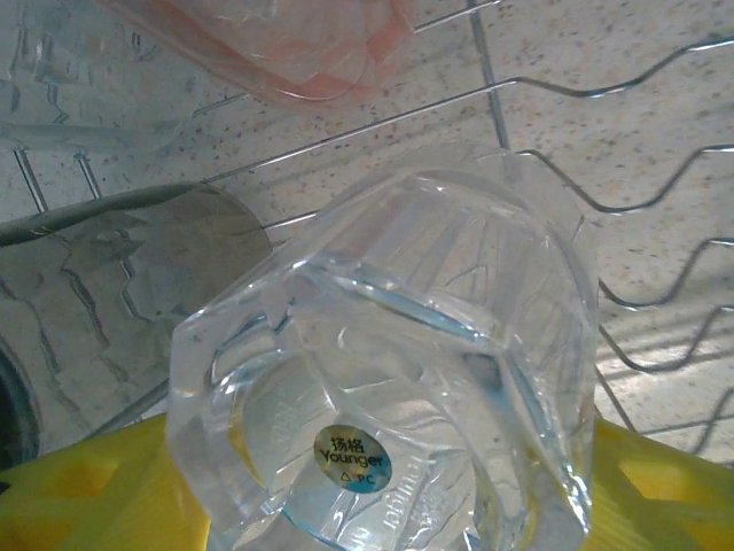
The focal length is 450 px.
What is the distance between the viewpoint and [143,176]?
0.24 meters

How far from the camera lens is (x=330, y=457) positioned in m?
0.09

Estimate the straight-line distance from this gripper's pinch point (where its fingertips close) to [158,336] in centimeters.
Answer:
7.9

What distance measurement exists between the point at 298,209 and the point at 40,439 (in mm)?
159

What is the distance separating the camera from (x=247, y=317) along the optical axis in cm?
7.5

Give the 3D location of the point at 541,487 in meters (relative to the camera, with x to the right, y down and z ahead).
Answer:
(0.027, 0.033, 0.069)

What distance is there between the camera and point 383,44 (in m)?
0.21

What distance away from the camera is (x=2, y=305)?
3.69 inches

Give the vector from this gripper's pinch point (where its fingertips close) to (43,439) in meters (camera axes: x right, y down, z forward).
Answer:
(-0.073, 0.002, 0.005)

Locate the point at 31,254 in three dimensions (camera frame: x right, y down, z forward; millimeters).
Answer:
(-80, -5, 105)

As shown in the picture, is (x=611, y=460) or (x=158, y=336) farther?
(x=158, y=336)

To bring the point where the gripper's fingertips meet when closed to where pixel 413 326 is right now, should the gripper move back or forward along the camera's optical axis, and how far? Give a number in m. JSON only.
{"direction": "back", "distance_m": 0.023}

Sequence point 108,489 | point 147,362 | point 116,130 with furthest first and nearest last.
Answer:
point 116,130 → point 147,362 → point 108,489

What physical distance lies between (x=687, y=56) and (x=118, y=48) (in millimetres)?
272

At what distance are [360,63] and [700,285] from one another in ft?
0.66

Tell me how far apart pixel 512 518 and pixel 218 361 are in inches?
2.19

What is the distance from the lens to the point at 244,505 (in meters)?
0.09

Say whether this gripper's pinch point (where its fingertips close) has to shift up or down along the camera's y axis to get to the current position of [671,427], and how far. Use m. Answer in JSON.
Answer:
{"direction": "down", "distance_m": 0.049}

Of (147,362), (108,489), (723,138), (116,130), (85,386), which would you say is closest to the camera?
(108,489)

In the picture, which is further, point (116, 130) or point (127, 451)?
point (116, 130)

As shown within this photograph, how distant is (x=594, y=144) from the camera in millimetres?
212

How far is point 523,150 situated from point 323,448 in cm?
18.1

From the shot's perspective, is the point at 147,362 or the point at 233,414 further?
the point at 147,362

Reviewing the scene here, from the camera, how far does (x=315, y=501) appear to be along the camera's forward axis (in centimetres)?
8.9

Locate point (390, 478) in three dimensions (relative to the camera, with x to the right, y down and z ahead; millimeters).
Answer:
(4, 39, 85)

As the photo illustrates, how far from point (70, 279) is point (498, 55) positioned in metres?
0.20

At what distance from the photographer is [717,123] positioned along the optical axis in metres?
0.20
